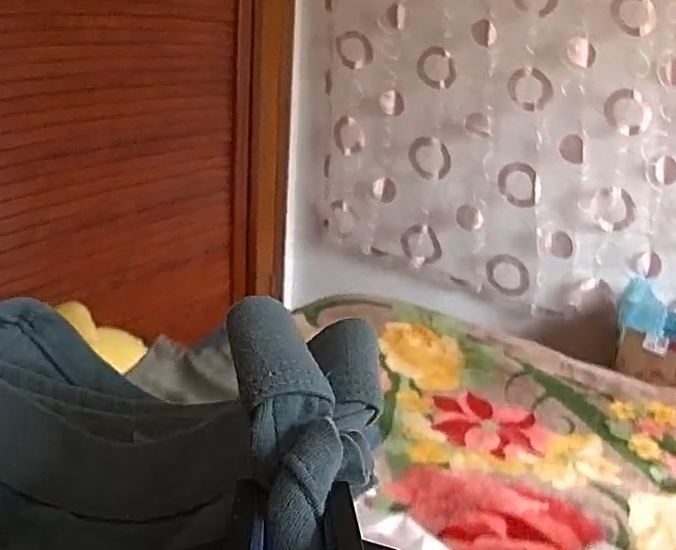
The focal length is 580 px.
**Question:** I'd like the distance from the camera to the surface at <414, 81>. Round it. Use a full sentence.
**Answer:** The range from the camera to the surface at <414, 81> is 2.0 m.

**Question:** Depth estimate for the surface at <519, 237>, please. Round it. Use a full sentence.
**Answer:** From the lens, the surface at <519, 237> is about 1.9 m away.

**Question:** Distance from the surface at <519, 237> to the surface at <281, 525>? Round it. Use a full sentence.
**Answer:** The direct distance between the surface at <281, 525> and the surface at <519, 237> works out to 1.9 m.

**Question:** Of the two, the surface at <480, 294> and the surface at <552, 391>, which one is farther back? Use a full sentence.
**Answer:** Out of the surface at <480, 294> and the surface at <552, 391>, the one further from the camera is the surface at <480, 294>.

**Question:** Report the depth value at the surface at <281, 525>. Round it. Use a full sentence.
**Answer:** From where the picture was taken, the surface at <281, 525> is about 0.1 m away.

**Question:** I need to know which is nearer the camera, the surface at <503, 371> or the surface at <484, 129>. Use a full sentence.
**Answer:** In the comparison between the surface at <503, 371> and the surface at <484, 129>, the closer to the camera is the surface at <503, 371>.

**Question:** how far is the surface at <552, 391> from the surface at <414, 81> in real life
Round it. Use a full sentence.
**Answer:** Measured point to point, the surface at <414, 81> and the surface at <552, 391> are 1.2 m apart.

